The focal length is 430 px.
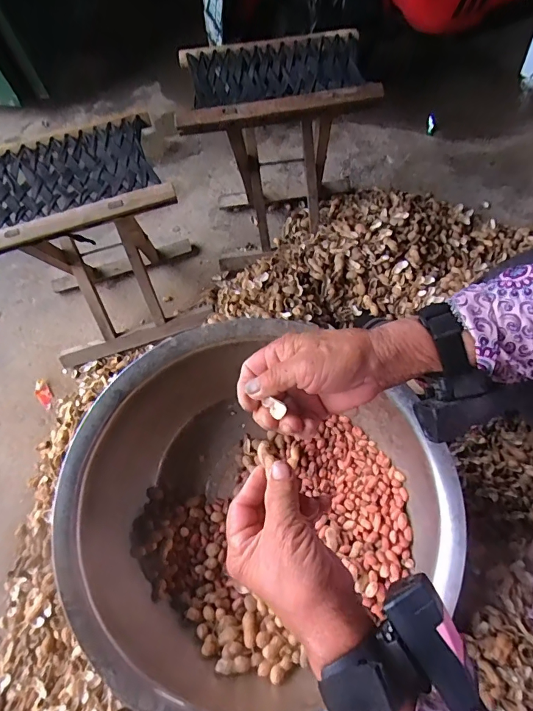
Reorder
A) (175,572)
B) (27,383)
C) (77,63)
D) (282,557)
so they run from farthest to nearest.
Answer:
1. (77,63)
2. (27,383)
3. (175,572)
4. (282,557)

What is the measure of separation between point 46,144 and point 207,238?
375mm

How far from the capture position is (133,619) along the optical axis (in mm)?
512

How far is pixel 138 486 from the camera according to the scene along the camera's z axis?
0.61m

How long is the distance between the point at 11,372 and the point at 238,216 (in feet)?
1.95

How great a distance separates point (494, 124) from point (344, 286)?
593 millimetres

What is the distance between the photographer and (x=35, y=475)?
73.6cm

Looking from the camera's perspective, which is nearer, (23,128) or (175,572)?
(175,572)

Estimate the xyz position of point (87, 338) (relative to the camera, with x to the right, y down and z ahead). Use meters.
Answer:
(-0.368, -0.034, 0.874)

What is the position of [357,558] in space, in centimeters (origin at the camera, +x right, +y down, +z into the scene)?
(11.5, 25.5, 53.5)

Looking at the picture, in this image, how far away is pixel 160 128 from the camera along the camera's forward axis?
116.2 centimetres

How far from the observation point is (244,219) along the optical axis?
3.266 feet

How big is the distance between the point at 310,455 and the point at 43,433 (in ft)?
1.66

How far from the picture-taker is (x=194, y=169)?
3.649 feet

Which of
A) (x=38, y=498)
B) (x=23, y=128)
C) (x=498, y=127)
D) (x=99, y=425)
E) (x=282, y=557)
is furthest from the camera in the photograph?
(x=23, y=128)

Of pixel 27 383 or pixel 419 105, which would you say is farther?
pixel 419 105

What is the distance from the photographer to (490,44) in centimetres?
94.8

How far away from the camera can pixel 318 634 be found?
25.5 centimetres

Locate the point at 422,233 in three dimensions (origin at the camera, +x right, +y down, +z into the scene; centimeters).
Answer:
(29.6, -23.1, 80.4)

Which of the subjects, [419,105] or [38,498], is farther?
[419,105]

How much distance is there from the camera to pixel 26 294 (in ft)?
3.13

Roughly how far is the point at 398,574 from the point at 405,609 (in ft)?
0.94

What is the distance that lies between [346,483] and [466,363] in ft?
1.07
